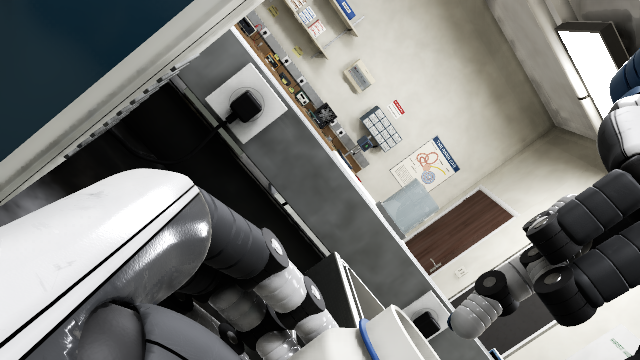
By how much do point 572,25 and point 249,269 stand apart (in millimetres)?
4247

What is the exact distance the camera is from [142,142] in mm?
697

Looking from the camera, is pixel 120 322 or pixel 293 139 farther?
pixel 293 139

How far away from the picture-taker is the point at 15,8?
8.00 inches

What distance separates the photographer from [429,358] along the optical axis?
23.6cm

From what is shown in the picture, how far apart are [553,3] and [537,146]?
2443 millimetres

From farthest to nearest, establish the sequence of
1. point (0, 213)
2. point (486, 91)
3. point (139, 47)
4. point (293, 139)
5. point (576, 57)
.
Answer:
point (486, 91), point (576, 57), point (293, 139), point (0, 213), point (139, 47)

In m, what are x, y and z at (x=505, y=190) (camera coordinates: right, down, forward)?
(2.196, 0.124, 5.595)

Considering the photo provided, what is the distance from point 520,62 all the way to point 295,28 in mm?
2719

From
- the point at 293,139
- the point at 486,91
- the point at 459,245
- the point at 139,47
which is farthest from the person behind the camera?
the point at 486,91

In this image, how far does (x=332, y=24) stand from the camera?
5292 mm

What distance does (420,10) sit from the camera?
5348 millimetres

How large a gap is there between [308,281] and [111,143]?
0.46 metres

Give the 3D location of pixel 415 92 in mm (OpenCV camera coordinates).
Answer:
(1142, -1046, 5648)

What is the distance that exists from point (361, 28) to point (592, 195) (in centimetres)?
540.0

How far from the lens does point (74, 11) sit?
0.676ft

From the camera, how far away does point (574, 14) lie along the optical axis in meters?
3.82

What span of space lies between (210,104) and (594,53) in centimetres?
382.9

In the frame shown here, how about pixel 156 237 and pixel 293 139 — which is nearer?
pixel 156 237

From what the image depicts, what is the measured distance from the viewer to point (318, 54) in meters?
5.38

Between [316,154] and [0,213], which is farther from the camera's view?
[316,154]

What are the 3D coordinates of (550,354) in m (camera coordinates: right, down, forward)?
(1.767, 1.338, 3.623)

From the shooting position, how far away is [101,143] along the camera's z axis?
0.59m
